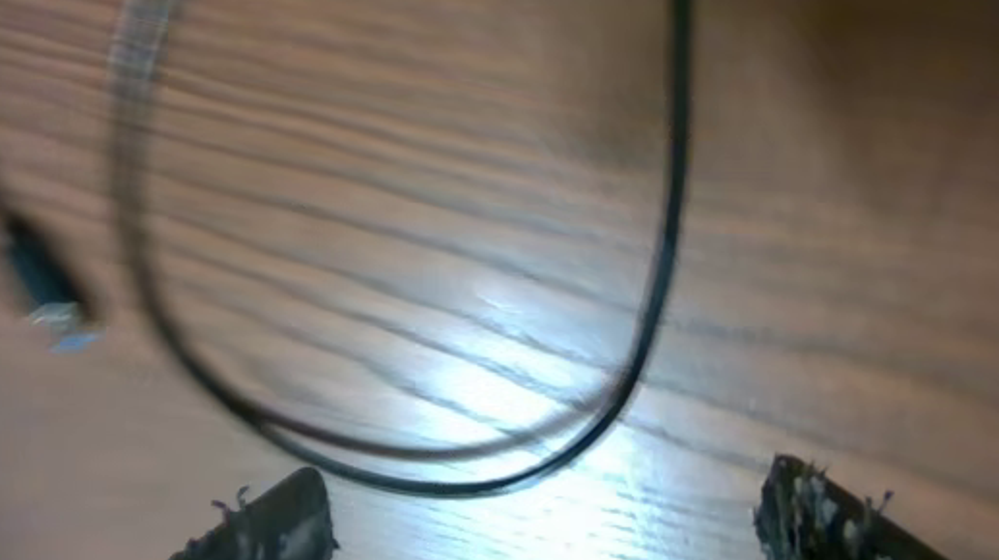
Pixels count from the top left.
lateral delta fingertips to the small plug Left: 15.7 cm.
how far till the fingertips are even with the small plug 11.3 cm.
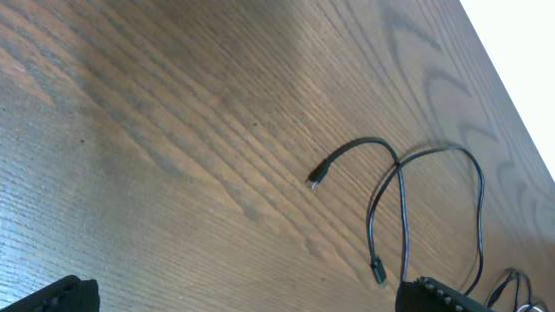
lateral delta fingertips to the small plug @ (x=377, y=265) Right: 15.3 cm.
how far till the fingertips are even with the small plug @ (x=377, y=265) 23.2 cm.
